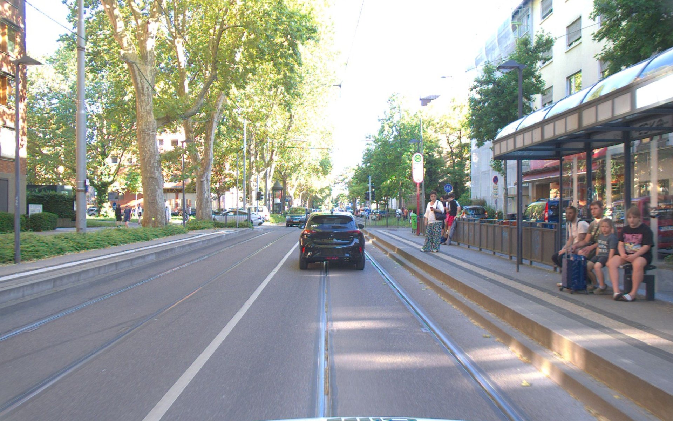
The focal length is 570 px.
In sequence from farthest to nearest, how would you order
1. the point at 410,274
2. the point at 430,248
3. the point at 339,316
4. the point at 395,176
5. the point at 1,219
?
the point at 395,176 > the point at 1,219 > the point at 430,248 > the point at 410,274 > the point at 339,316

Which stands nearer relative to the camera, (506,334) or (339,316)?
(506,334)

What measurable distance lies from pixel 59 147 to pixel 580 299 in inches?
2860

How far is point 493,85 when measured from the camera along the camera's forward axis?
99.1ft

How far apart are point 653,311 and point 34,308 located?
28.7 feet

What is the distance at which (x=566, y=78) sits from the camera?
3301 cm

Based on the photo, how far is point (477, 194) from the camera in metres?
48.4

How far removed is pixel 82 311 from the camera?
8.71 meters

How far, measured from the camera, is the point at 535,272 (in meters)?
11.2

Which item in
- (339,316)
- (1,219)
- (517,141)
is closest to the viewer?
(339,316)

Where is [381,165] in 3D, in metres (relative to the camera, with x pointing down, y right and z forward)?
(-4.49, 4.48, 63.78)

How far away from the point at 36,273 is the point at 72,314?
2.91 m

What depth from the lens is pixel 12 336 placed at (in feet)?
23.2

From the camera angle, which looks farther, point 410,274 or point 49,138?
point 49,138

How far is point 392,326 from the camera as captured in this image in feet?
24.6

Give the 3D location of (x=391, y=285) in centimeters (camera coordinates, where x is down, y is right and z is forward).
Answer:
(154, 100, 1161)

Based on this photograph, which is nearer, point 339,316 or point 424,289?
point 339,316

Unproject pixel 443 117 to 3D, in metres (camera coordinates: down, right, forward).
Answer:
(-10.93, 12.92, 71.94)

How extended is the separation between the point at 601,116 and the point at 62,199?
44.1 metres

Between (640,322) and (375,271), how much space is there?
27.3 feet

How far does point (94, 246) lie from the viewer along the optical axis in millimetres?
17524

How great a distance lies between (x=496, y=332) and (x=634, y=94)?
3.06 meters

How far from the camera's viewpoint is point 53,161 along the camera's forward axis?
65062 mm
